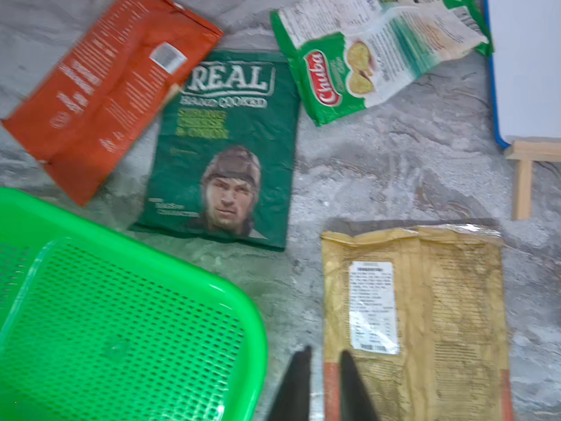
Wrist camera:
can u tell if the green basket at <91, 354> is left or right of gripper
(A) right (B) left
B
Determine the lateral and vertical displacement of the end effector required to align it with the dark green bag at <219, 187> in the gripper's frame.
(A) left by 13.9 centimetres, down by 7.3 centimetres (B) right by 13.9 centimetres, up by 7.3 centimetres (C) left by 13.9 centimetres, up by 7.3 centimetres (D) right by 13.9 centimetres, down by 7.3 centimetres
A
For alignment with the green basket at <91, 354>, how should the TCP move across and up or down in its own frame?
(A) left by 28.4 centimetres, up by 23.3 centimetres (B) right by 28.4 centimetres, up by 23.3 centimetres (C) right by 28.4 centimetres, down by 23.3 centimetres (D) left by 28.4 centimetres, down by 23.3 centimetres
D
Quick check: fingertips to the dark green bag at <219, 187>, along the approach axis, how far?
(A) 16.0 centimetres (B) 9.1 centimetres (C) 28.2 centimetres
C
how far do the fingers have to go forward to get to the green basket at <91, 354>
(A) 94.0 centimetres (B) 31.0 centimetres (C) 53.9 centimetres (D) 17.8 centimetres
D
